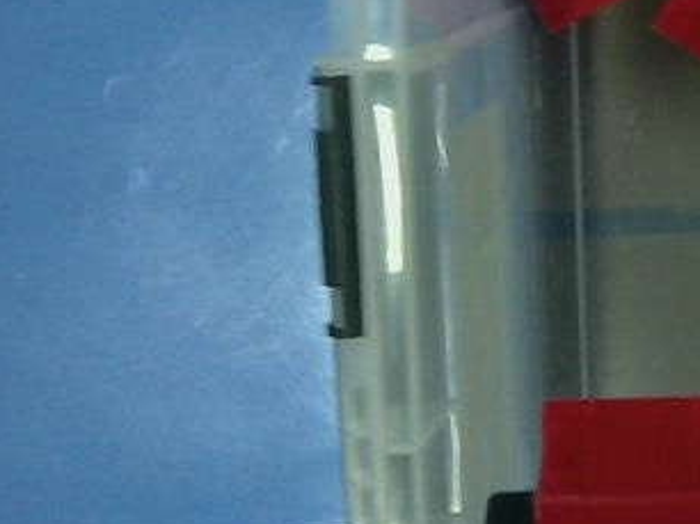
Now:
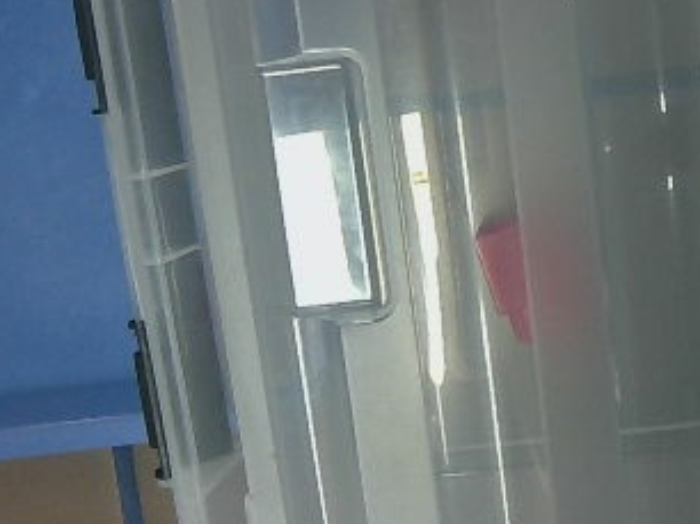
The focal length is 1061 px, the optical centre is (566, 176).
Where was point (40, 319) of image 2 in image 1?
[130, 464]
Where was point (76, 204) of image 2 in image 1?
[190, 323]
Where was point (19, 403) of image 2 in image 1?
out of view
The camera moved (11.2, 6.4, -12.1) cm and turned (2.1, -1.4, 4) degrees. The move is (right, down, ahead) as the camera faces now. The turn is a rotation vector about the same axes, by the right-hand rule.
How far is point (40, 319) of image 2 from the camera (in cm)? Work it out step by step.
Same point in image 1: (130, 464)
Lens distortion: small
Without the rotation = (130, 464) rotated by (-2.1, 1.4, -4) degrees = (178, 532)
Disparity in y = 532 - 319 = 213 px
Pixels from centre = 532 - 176 = 356 px
Depth = (focal length * move down - pixels from centre * move ahead) / disparity = (1061 * 6.4 - 356 * (-12.1)) / 213 = (6790.4 - (-4307.6)) / 213 = 11098 / 213 = 52.1 cm
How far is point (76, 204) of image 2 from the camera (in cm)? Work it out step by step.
Same point in image 1: (190, 323)
Lens distortion: small
Without the rotation = (190, 323) rotated by (-2.1, 1.4, -4) degrees = (229, 386)
Disparity in y = 386 - 204 = 182 px
Pixels from centre = 386 - 176 = 210 px
Depth = (focal length * move down - pixels from centre * move ahead) / disparity = (1061 * 6.4 - 210 * (-12.1)) / 182 = (6790.4 - (-2541)) / 182 = 9331.4 / 182 = 51.3 cm
